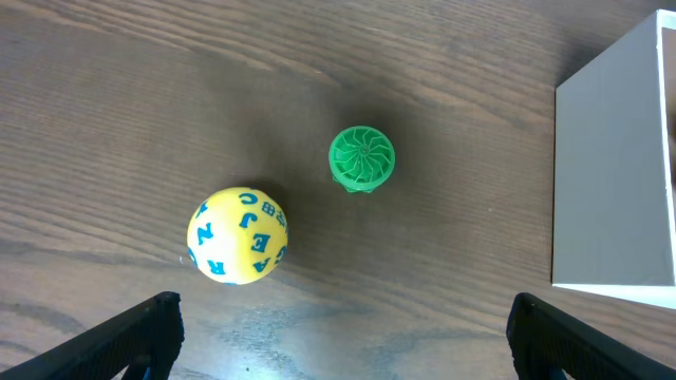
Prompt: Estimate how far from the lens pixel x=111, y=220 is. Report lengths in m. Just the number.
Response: 0.264

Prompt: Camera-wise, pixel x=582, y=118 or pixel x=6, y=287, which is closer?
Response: pixel x=6, y=287

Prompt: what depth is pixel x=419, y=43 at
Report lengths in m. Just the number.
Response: 0.327

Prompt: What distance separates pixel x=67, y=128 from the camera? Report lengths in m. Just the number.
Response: 0.279

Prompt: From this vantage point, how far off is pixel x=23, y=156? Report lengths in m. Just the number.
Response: 0.270

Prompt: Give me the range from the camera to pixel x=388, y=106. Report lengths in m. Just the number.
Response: 0.308

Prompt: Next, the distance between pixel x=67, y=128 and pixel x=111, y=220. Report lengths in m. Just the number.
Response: 0.089

